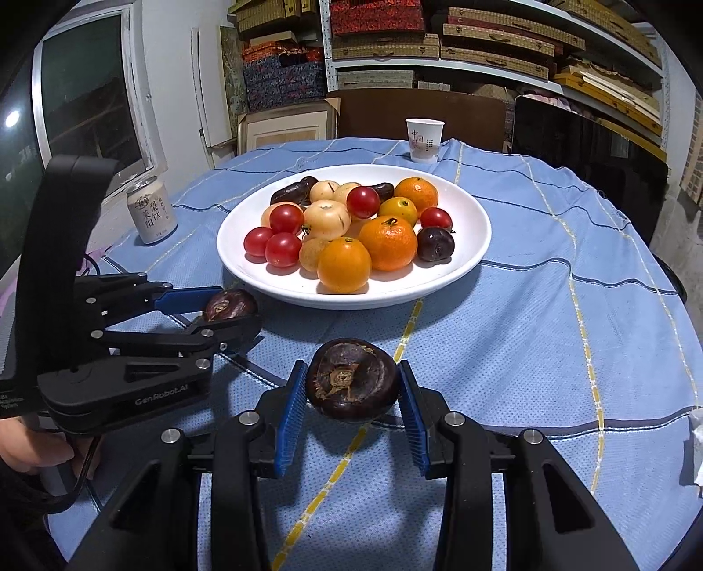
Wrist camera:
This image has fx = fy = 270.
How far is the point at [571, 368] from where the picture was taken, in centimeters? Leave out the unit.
14
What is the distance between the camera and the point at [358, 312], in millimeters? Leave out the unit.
196
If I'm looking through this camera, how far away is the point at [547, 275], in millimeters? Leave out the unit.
196
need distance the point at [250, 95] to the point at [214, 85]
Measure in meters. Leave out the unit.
0.28
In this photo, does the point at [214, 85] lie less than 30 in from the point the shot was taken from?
no
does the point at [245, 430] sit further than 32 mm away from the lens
yes
